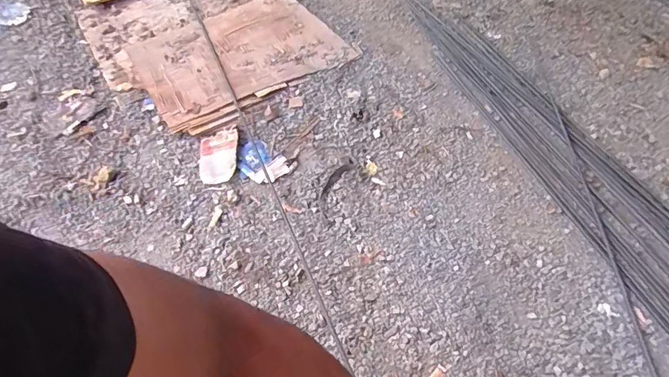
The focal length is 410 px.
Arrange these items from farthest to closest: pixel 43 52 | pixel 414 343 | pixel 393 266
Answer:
1. pixel 43 52
2. pixel 393 266
3. pixel 414 343

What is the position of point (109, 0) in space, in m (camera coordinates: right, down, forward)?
(-0.667, -0.557, 1.226)

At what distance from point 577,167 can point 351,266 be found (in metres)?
0.47

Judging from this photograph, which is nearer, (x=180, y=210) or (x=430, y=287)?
(x=430, y=287)

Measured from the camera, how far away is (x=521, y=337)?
1.933 feet

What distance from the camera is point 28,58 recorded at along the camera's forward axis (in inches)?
44.06

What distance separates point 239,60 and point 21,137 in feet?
1.65

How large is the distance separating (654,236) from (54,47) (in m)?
1.44

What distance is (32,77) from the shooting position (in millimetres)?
1052

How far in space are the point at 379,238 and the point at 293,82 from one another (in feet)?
1.44

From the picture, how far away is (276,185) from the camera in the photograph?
782 millimetres

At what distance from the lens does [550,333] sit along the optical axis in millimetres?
588

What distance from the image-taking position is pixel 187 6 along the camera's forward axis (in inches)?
47.76

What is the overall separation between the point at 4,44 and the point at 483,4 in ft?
4.42

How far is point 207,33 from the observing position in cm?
107.8

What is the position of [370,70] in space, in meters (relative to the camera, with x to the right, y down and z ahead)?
(0.086, -0.278, 0.977)

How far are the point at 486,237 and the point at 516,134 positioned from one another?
0.871 ft

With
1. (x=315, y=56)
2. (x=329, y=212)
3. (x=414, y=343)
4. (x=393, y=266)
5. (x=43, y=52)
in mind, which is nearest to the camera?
(x=414, y=343)

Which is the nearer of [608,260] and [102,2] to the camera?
[608,260]

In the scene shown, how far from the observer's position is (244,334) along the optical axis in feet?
0.99

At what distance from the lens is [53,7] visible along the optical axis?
1250 mm

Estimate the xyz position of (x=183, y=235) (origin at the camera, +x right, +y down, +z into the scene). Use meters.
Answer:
(-0.265, 0.082, 0.729)

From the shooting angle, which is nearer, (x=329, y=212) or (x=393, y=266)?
(x=393, y=266)
